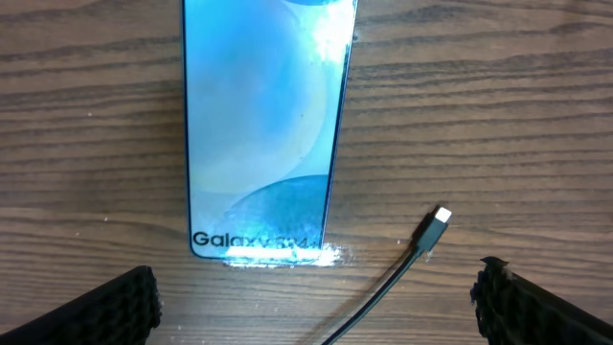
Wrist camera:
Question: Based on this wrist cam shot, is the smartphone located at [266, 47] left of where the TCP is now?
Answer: yes

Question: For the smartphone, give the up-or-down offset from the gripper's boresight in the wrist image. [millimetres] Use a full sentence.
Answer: In the end effector frame, the vertical misalignment between the approach axis and the smartphone is 62 mm up.

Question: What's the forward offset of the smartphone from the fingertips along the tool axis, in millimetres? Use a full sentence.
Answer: The remaining forward travel before the fingers are even with the smartphone is 78 mm.

